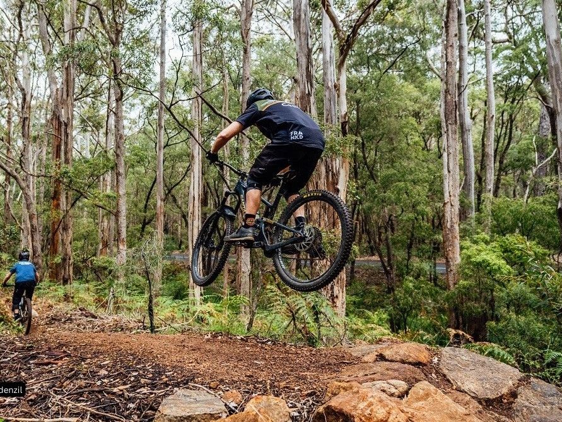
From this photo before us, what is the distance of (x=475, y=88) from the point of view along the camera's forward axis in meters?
21.9

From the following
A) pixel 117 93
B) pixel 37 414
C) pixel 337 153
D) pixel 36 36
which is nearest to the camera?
pixel 37 414

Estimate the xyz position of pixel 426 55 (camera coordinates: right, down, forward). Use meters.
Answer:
(6.97, -7.44, 19.92)

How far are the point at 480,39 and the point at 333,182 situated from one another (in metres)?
18.2

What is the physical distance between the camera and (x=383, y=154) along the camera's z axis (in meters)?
19.1

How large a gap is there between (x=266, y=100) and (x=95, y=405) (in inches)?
127

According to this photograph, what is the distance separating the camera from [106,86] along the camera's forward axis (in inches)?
885

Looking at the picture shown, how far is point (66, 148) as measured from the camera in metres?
13.3

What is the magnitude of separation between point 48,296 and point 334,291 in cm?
887

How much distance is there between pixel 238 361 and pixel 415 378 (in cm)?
172

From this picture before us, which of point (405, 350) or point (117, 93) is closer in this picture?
point (405, 350)

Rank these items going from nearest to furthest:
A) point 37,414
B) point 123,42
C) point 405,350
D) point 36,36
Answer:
point 37,414, point 405,350, point 123,42, point 36,36

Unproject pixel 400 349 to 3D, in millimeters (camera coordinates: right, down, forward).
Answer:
(1262, 1459, 4382)

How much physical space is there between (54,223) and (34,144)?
1535 centimetres

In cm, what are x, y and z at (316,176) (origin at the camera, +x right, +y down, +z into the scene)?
(78, -75, 900)

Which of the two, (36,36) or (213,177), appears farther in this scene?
(213,177)

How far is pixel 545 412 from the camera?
11.6 feet

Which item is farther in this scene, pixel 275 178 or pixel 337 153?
pixel 337 153

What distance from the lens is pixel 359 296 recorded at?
18.6 metres

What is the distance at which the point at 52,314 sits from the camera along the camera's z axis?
971 centimetres

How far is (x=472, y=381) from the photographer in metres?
3.88

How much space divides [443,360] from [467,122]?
16.3 m

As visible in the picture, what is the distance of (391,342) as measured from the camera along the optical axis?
5785mm
